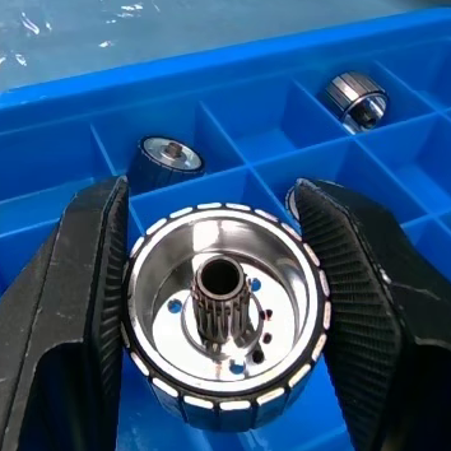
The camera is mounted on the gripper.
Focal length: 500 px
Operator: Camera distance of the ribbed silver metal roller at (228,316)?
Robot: Estimated at 3.0 in.
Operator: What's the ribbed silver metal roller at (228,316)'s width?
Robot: Close to 1.2 in.
